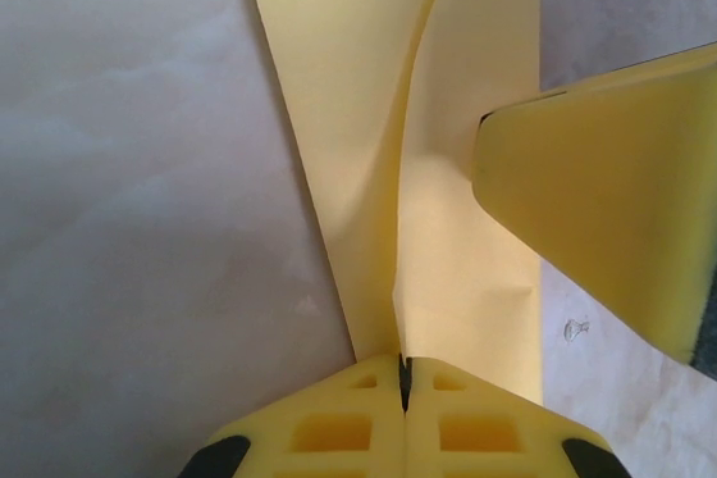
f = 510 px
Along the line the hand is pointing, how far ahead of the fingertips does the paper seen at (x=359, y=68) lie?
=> 0.8 inches from the fingertips.
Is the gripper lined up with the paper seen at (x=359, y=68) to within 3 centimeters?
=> No
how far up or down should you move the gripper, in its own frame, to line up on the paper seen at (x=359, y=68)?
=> You'd move 2.1 inches up.
